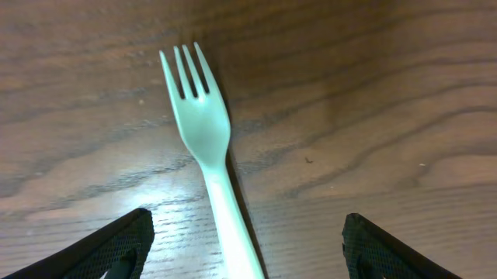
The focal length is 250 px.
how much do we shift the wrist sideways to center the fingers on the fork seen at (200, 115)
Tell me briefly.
Estimate: 0.9 inches left.
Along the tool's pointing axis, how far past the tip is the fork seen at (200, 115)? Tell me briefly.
The fork seen at (200, 115): 1.9 inches.
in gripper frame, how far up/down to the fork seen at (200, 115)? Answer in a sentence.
Move the gripper 1.2 inches up.
